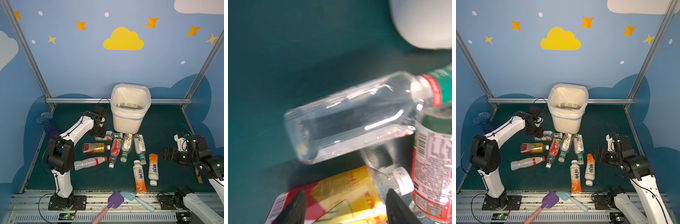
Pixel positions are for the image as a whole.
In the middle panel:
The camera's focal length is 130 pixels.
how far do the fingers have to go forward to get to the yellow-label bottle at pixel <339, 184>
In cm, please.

4.1 cm.

